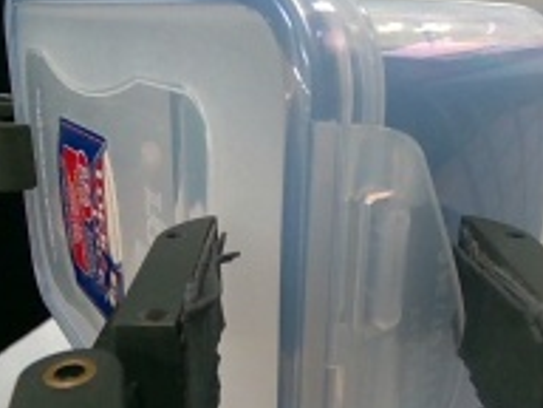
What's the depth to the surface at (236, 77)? 10.2 cm.
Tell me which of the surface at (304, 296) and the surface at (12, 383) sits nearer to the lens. The surface at (304, 296).
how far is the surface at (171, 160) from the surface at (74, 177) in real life 8.5 cm.
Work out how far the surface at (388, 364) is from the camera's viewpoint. 9.5 cm.
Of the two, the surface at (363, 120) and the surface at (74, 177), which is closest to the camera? The surface at (363, 120).
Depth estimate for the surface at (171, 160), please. 14.7 cm.
